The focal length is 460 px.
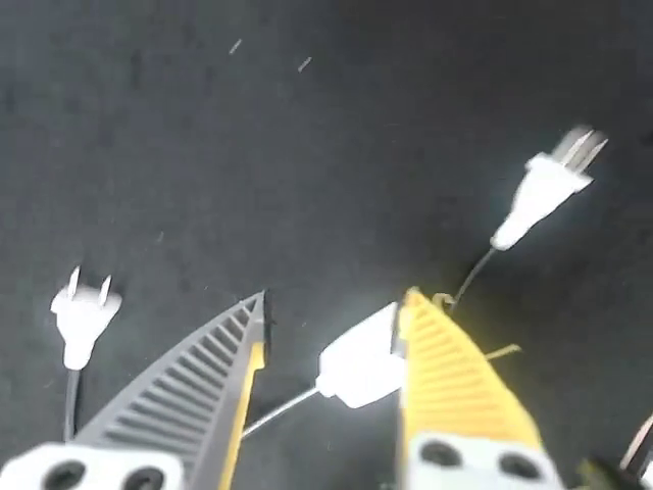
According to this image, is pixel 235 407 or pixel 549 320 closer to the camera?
pixel 235 407

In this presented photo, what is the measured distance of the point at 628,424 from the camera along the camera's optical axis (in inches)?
9.77

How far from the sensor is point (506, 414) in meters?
0.08

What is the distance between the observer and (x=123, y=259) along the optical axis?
0.20 meters

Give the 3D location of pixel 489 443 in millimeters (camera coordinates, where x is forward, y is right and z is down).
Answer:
(75, 28, 33)

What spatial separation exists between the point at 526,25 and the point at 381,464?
0.728 ft

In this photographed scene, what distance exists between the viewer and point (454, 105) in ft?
0.58

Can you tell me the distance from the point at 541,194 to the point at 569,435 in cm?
14.6

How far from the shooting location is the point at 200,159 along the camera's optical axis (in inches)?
7.16

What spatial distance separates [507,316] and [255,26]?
0.542ft

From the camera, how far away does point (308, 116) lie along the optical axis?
177 millimetres

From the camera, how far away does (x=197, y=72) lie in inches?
6.66

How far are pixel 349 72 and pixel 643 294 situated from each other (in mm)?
168

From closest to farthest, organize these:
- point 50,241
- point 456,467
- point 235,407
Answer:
point 456,467 → point 235,407 → point 50,241

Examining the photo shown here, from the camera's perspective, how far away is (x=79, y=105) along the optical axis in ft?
0.56

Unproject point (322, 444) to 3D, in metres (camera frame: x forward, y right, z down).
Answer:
(0.247, 0.004, 0.109)

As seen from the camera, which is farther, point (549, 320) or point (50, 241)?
point (549, 320)
